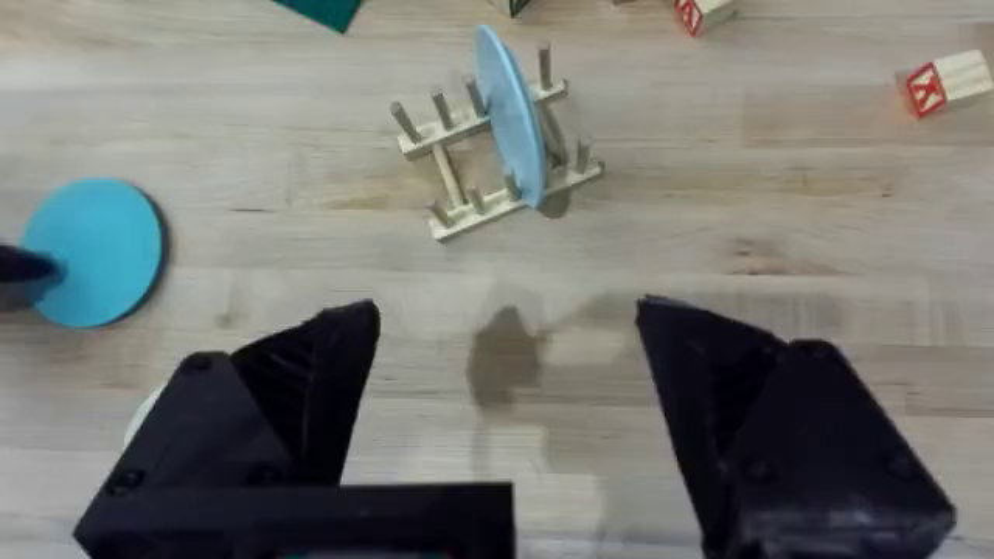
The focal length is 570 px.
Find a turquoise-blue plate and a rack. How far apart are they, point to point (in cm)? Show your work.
Turquoise-blue plate: at (95, 247), depth ≈ 43.5 cm
Rack: at (465, 163), depth ≈ 42.0 cm
Gap across the image ≈ 29.2 cm
Depth gap = 43.5 - 42.0 = 1.5 cm
Total distance = √(gap across the image² + depth gap²) = √(29.2² + 1.5²) = 29.2 cm
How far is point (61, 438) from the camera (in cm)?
42.0
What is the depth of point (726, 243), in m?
0.396
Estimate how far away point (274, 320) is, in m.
0.418
